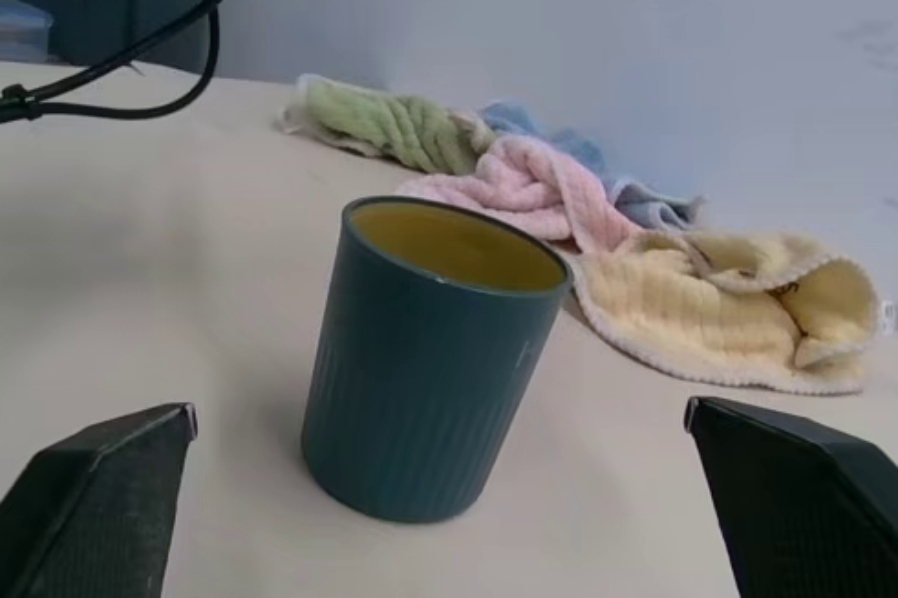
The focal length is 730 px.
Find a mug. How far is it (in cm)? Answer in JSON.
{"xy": [428, 357], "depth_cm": 22.8}
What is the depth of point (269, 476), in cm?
26.2
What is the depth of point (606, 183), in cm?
70.7
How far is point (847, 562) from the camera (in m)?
0.07
